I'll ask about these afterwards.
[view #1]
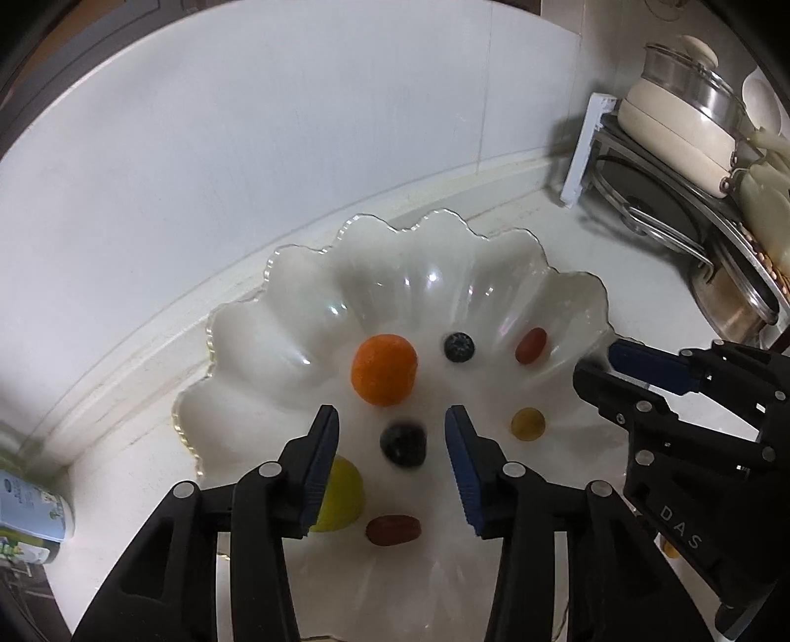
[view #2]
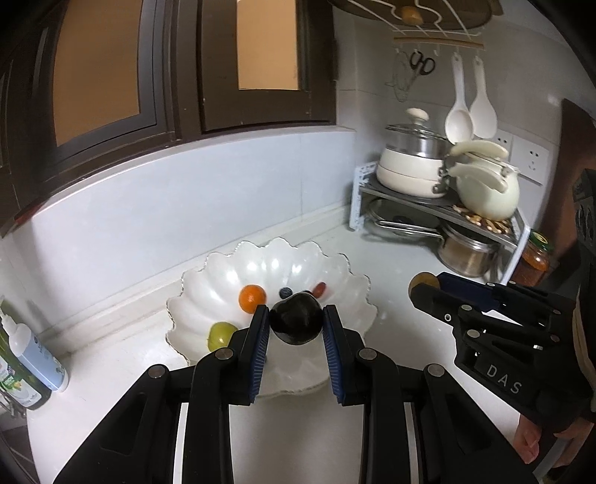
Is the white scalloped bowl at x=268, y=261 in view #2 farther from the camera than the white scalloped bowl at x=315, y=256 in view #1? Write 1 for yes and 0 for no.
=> 1
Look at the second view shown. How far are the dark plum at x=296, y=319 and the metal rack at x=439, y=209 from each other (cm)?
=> 42.1 centimeters
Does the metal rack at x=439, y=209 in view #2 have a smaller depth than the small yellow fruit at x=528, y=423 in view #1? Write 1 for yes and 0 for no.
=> 0
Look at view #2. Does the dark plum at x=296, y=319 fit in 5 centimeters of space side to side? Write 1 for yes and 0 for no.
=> 1
